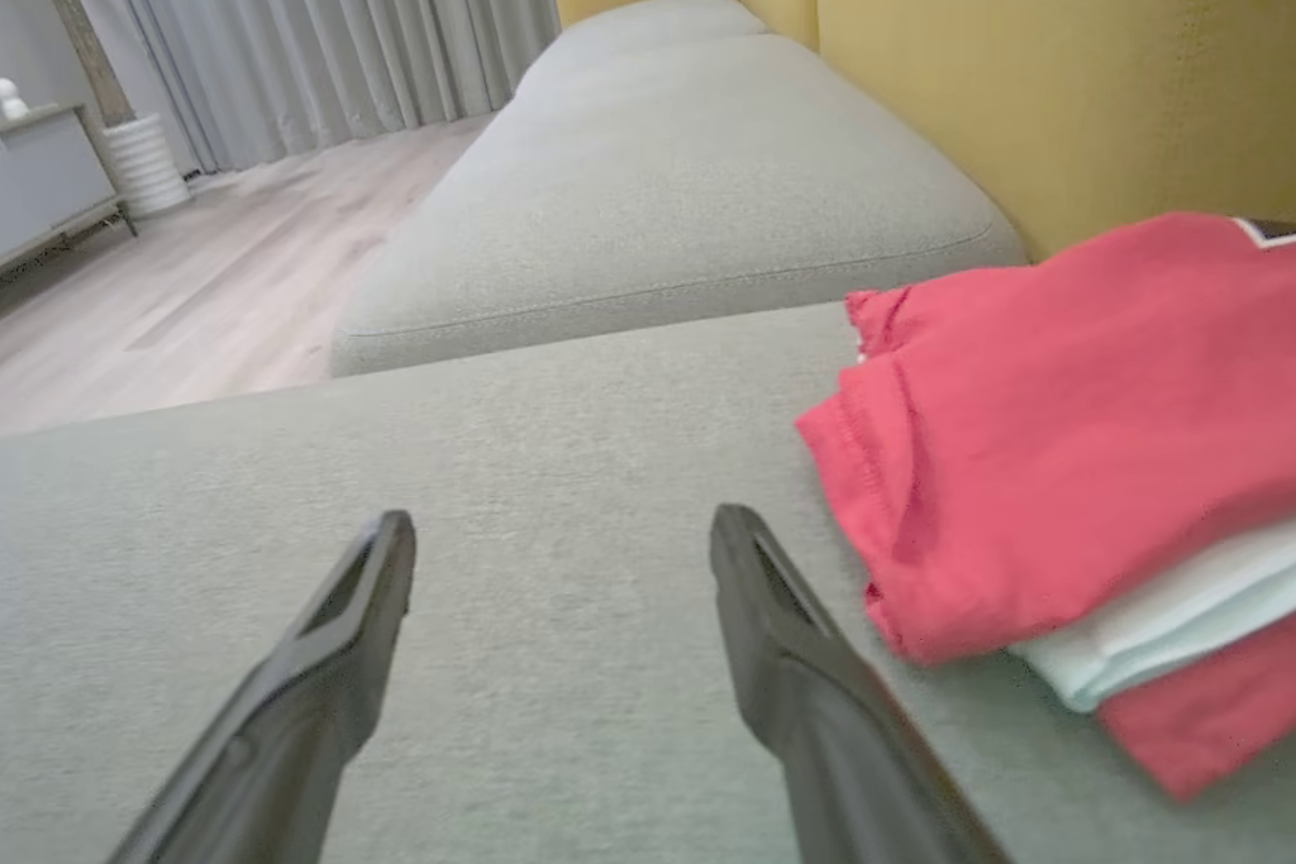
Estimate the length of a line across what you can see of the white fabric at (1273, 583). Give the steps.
True size: about 1.7 cm
Edge pixels: (1249, 533), (1288, 615)
Size in the image = sqrt((1288 - 1249)^2 + (615 - 533)^2) = 91 px
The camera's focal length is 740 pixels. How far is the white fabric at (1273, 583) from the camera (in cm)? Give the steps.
Depth = focal length * true size / size in the image = 740 * 1.7 / 91 = 13.8 cm
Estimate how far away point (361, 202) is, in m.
2.447
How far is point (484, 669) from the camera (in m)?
0.210
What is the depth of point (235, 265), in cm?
213.3
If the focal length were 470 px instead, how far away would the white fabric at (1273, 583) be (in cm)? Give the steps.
Depth = focal length * true size / size in the image = 470 * 1.7 / 91 = 8.8 cm
